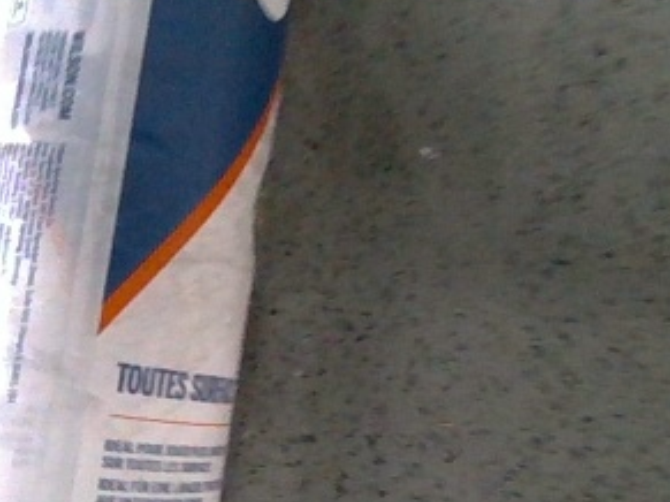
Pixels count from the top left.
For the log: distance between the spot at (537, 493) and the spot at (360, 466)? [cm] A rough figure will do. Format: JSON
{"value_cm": 4}
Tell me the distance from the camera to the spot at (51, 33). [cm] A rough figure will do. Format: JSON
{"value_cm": 20}
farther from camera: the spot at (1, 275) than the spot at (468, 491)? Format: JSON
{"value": false}
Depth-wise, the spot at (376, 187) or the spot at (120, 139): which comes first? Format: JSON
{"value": "spot at (120, 139)"}
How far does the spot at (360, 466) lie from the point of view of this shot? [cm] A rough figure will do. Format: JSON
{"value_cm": 24}
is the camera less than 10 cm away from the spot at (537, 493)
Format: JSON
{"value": false}
